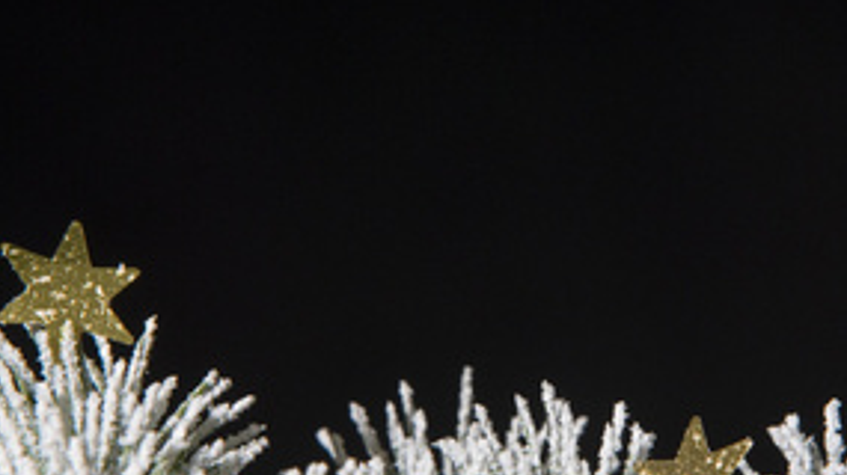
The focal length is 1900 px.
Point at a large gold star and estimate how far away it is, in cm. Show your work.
Position in the image: (66, 289)
Edges: (7, 259), (129, 333)
Size in the image = √((129 − 7)² + (333 − 259)²) = 143 px
Physical size ≈ 3.8 cm
Distance from the camera = focal length × physical size ÷ size in the image = 1900 × 3.8 ÷ 143 = 50.5 cm
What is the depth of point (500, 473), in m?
0.49
